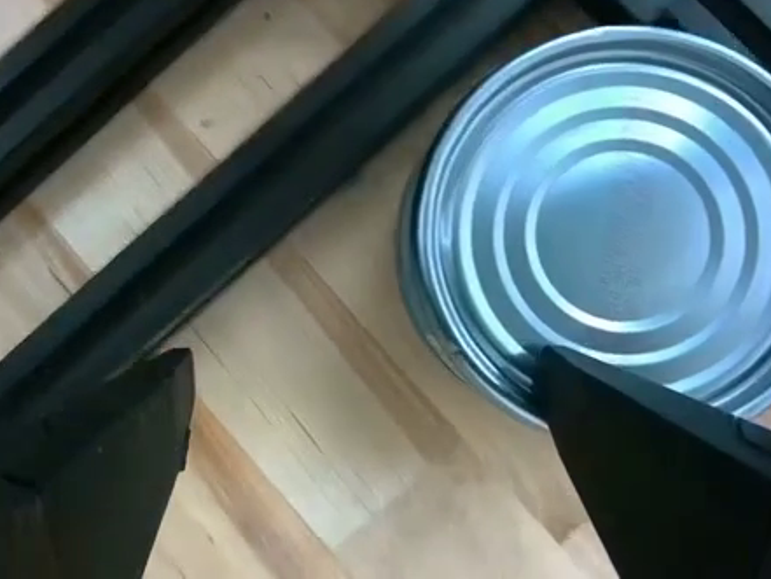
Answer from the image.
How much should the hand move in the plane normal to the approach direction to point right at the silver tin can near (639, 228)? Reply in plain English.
The gripper is lined up with the silver tin can near (639, 228) once it moves 4.8 centimetres to the right and 2.7 centimetres up.

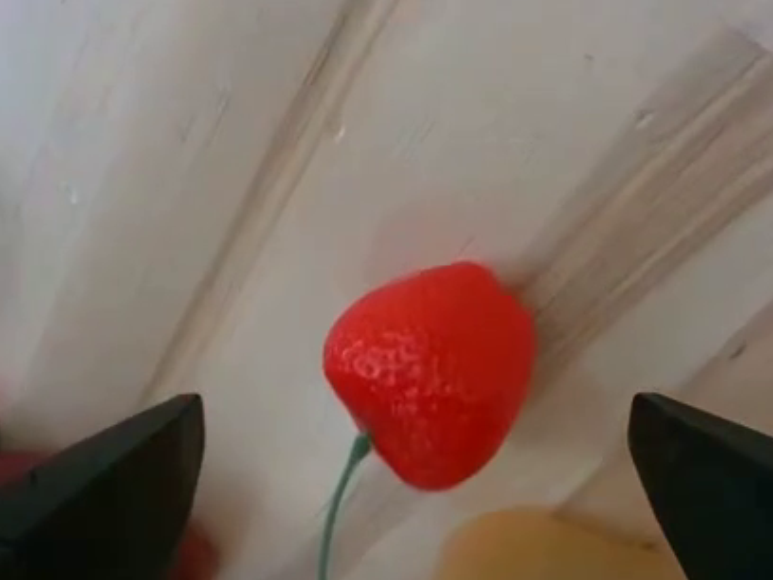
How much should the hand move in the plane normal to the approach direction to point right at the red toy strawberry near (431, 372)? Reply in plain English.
The gripper is lined up with the red toy strawberry near (431, 372) once it moves 0.1 centimetres to the right and 0.8 centimetres up.

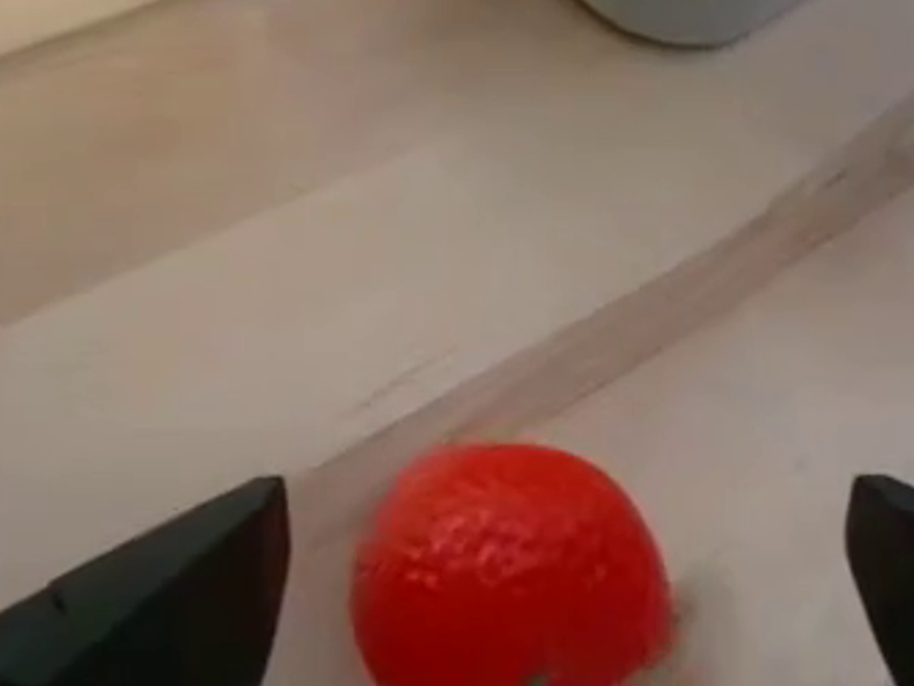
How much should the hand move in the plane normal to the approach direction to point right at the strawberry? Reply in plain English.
The gripper is lined up with the strawberry once it moves 0.8 centimetres to the left and 0.6 centimetres down.

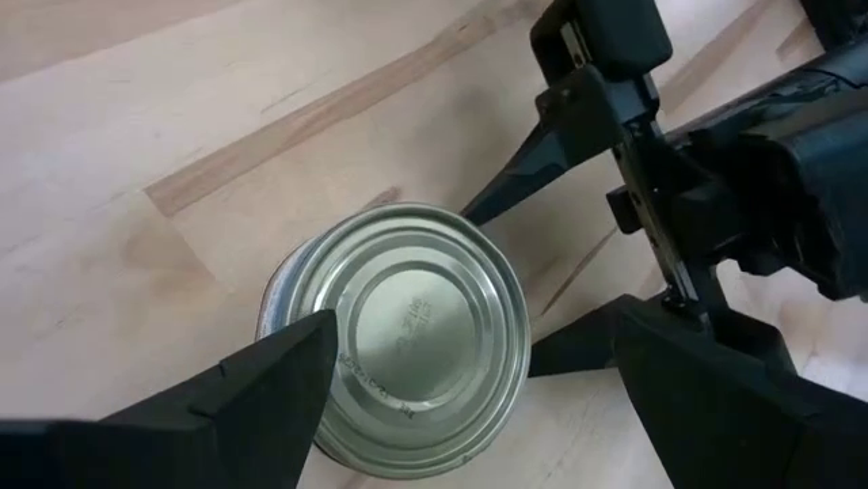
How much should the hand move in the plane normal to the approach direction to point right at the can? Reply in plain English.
The gripper is lined up with the can once it moves 1.8 centimetres to the left and 0.9 centimetres down.

